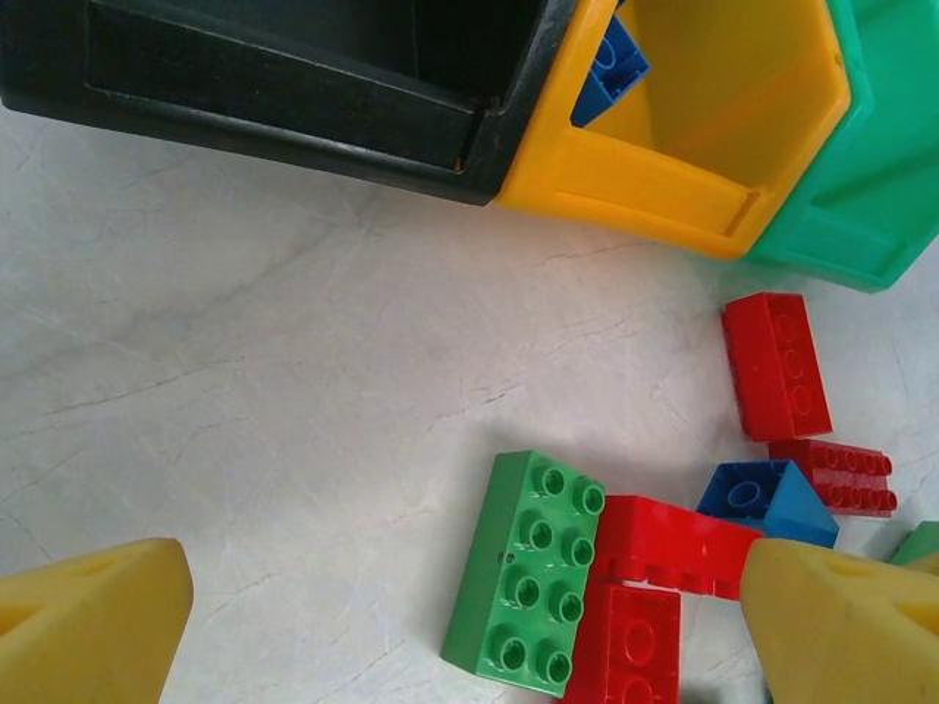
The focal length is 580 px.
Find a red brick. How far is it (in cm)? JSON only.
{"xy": [668, 543], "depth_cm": 17.9}
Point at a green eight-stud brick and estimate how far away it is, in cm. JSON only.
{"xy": [528, 587], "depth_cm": 16.3}
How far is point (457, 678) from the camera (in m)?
0.167
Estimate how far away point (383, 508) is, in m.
0.167
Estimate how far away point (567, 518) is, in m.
0.176
